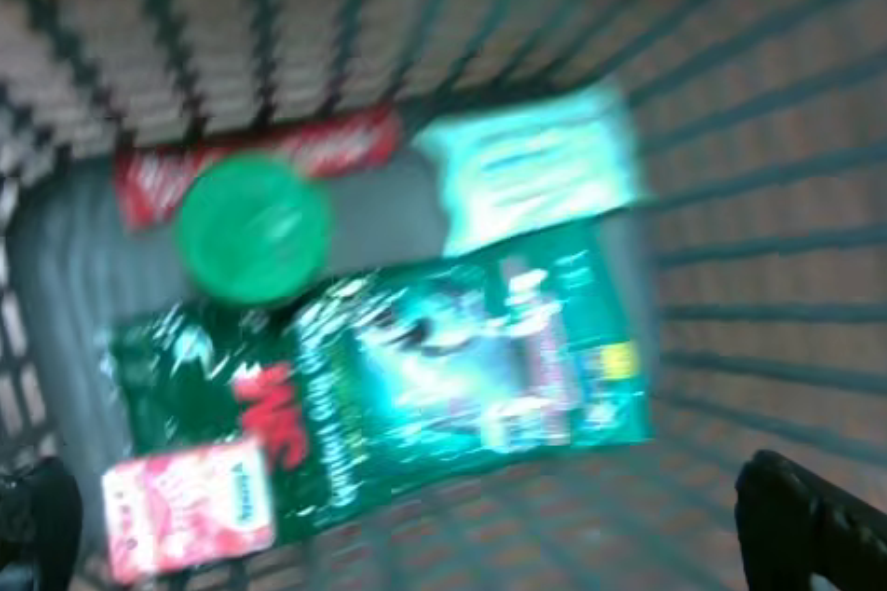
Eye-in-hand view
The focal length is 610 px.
Prompt: If the green packet at x=444, y=370 were pushed directly away from the green lid, would it move to the left or right in the image?
Response: right

Prompt: Interpolating halfway from the green packet at x=444, y=370 toward the green lid, is the new point to the right or left of where you started?
Response: left

